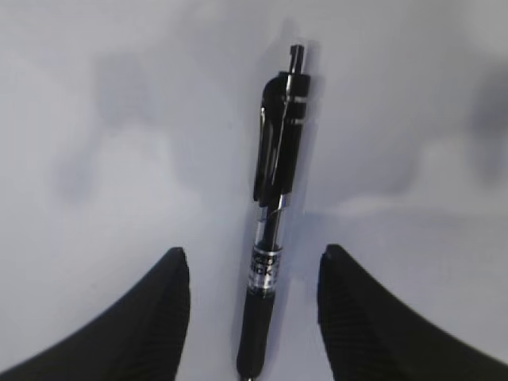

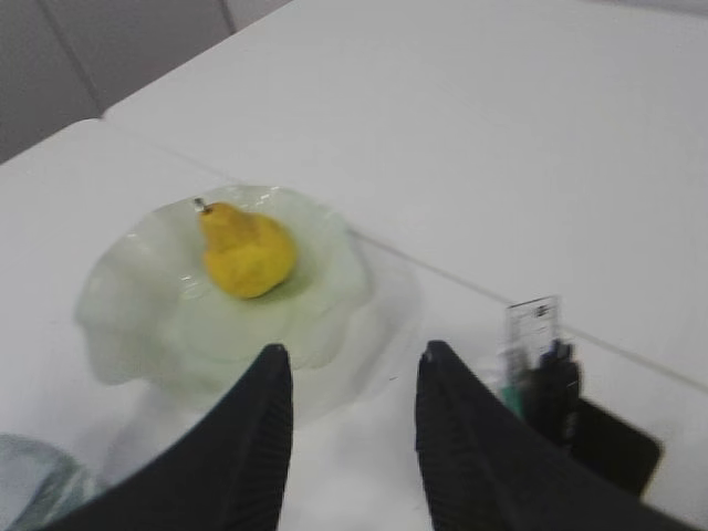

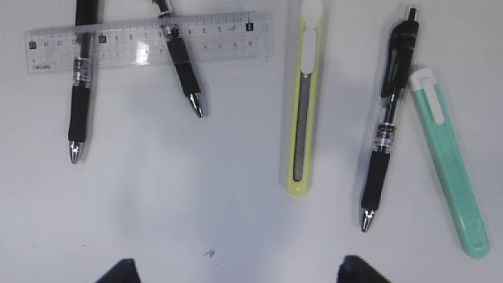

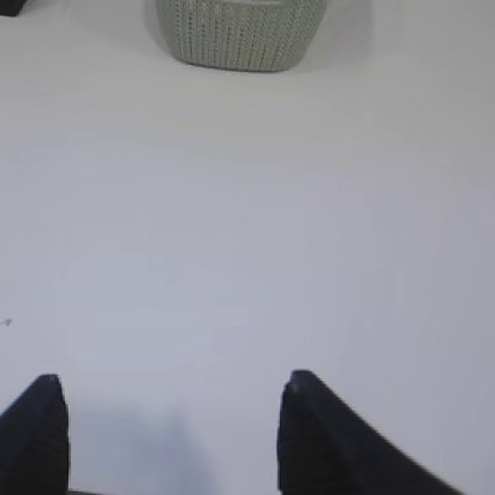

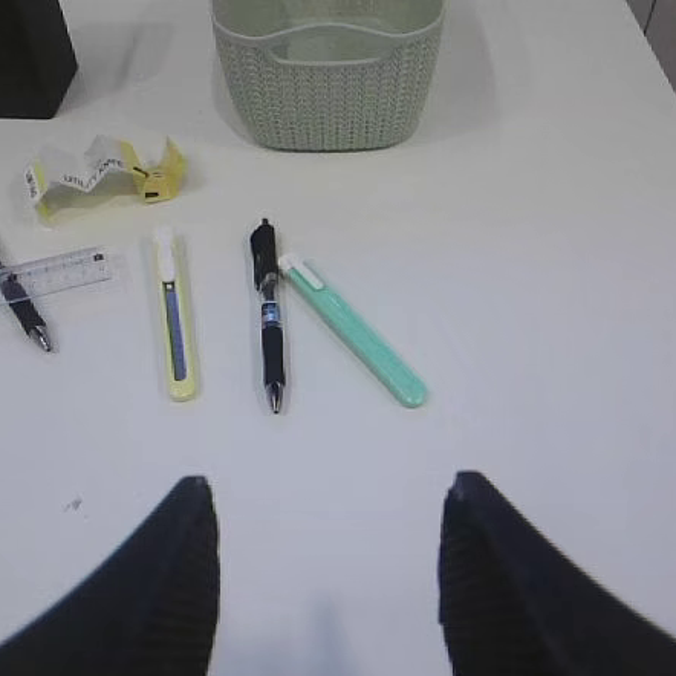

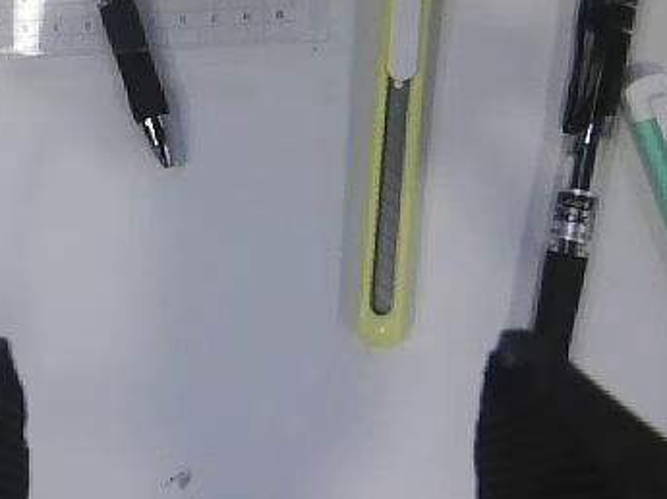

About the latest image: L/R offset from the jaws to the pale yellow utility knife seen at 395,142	Right: 4.9 centimetres.
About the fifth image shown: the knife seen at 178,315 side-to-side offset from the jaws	Left: 7.8 centimetres.
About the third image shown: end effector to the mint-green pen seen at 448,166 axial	13.8 centimetres.
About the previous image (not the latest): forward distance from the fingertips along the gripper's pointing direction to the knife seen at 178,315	29.7 centimetres.
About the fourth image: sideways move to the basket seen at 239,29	Right: 6.4 centimetres.
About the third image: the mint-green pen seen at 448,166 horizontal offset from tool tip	Right: 13.8 centimetres.
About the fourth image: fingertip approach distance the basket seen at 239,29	40.8 centimetres.
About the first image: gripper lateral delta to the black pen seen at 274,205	Right: 0.9 centimetres.
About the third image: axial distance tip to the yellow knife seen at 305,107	16.4 centimetres.
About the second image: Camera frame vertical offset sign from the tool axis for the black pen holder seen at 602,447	Down.
